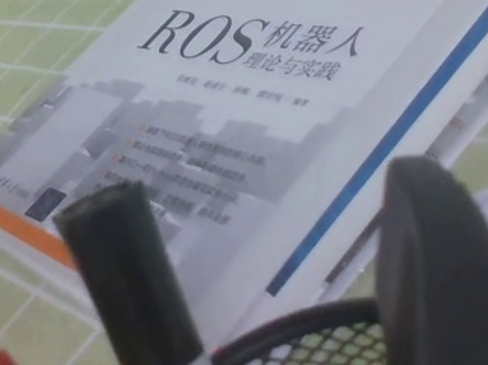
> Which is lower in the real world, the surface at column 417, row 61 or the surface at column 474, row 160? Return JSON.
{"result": "surface at column 474, row 160"}
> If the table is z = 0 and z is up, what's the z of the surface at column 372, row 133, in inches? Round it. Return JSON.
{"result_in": 1}
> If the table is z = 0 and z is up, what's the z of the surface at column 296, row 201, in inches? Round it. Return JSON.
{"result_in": 1}
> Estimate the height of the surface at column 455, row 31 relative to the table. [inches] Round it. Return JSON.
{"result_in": 1}
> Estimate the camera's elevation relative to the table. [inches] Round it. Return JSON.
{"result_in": 9}
